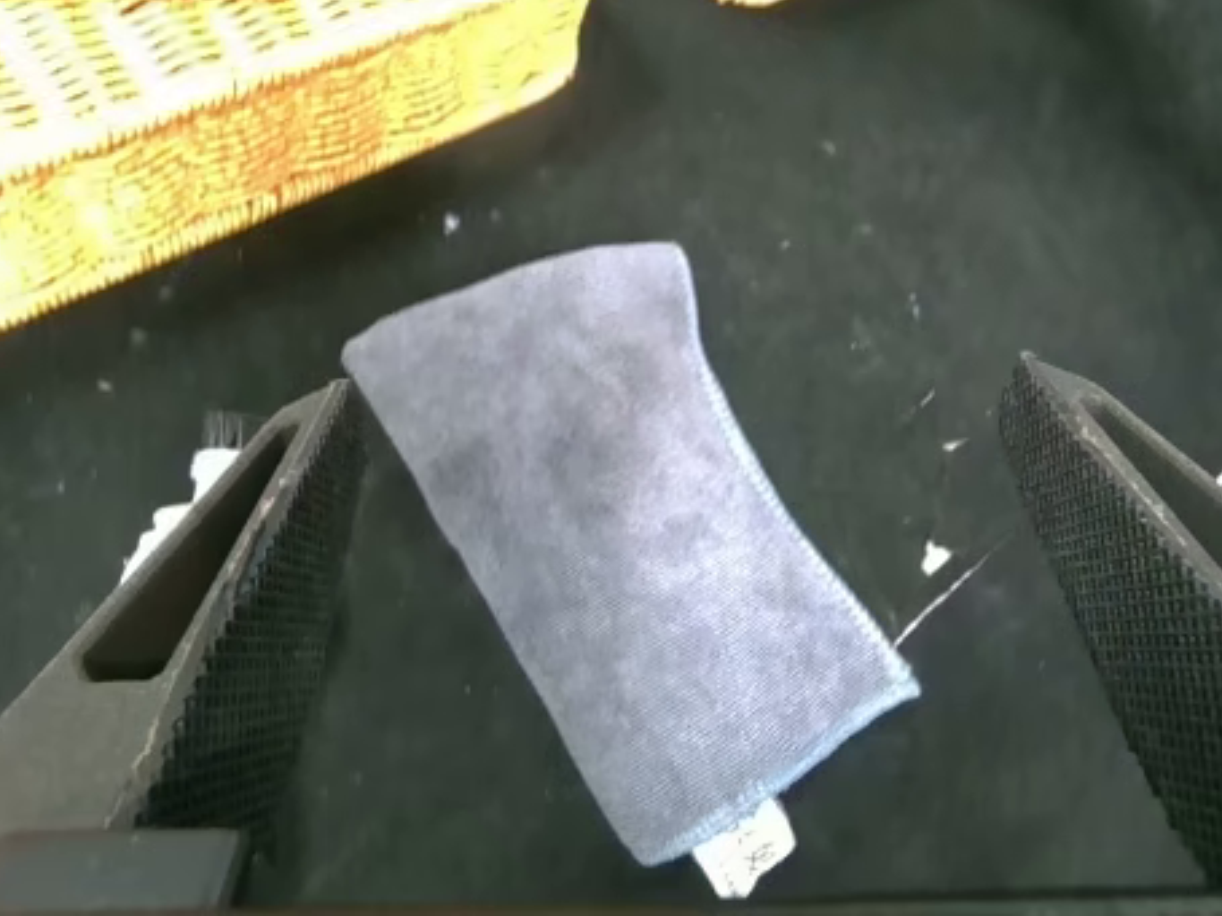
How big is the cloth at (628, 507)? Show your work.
Real size ≈ 16.6 cm
Opposite edges: (496, 279), (788, 783)
Apparent size = sqrt((788 - 496)^2 + (783 - 279)^2) = 582 px
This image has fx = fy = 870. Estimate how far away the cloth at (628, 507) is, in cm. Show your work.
Distance = focal length * real size / apparent size = 870 * 16.6 / 582 = 24.8 cm
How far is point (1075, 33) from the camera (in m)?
0.417
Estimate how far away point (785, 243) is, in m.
0.331
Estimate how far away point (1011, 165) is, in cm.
37.7
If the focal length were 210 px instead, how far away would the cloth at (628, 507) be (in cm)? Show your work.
Distance = focal length * real size / apparent size = 210 * 16.6 / 582 = 6.0 cm
